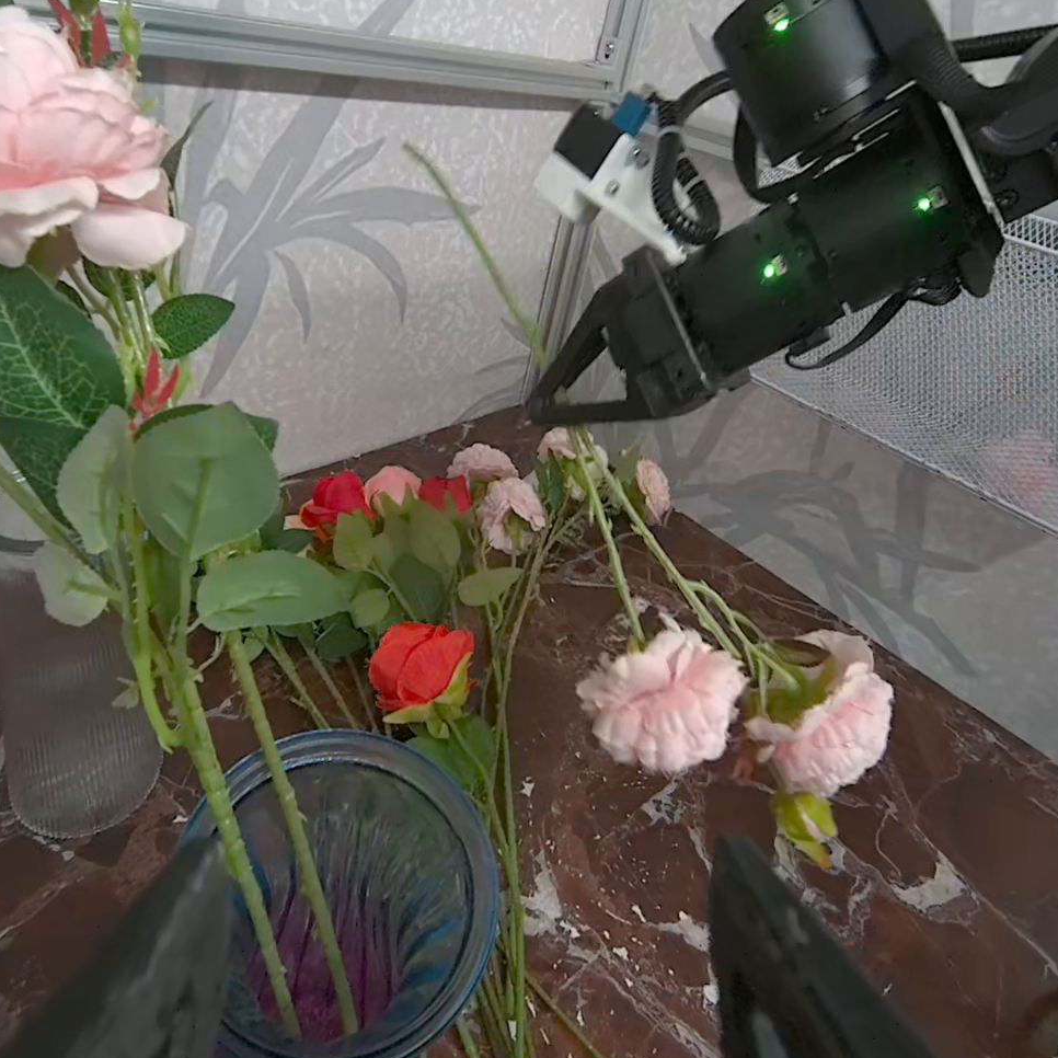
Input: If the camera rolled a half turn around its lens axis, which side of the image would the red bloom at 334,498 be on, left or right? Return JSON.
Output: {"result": "right"}
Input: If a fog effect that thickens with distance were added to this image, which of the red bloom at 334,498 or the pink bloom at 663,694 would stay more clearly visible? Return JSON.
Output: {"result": "the pink bloom"}
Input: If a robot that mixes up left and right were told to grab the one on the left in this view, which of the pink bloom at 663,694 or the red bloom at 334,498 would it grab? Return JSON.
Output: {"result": "the pink bloom"}
